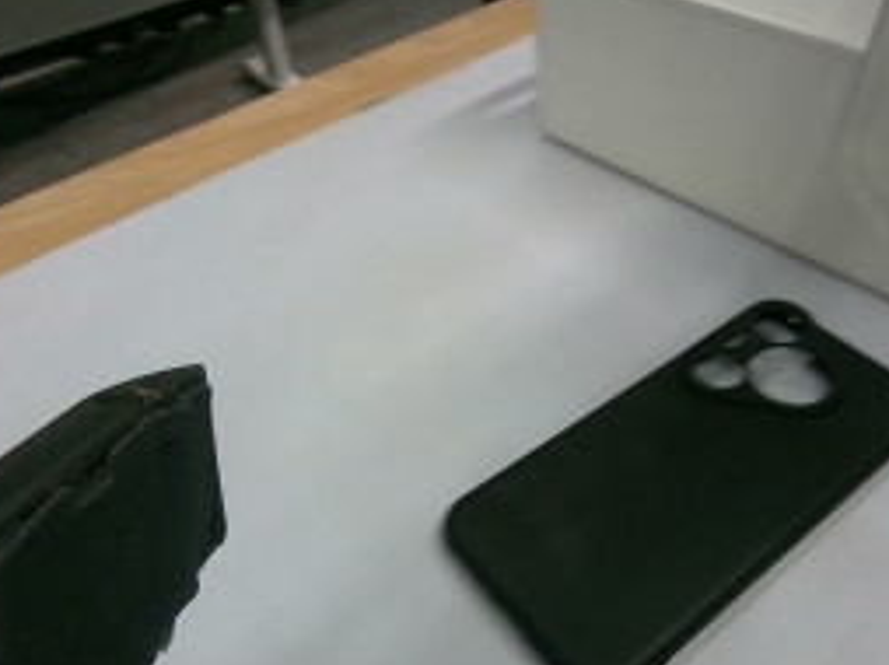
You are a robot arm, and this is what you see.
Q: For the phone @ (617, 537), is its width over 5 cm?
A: Yes.
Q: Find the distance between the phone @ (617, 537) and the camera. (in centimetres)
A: About 22.9 cm.
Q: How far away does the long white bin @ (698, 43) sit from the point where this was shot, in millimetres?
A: Maybe 303 mm.
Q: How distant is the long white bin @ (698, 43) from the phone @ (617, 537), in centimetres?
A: Estimated: 20.0 cm.
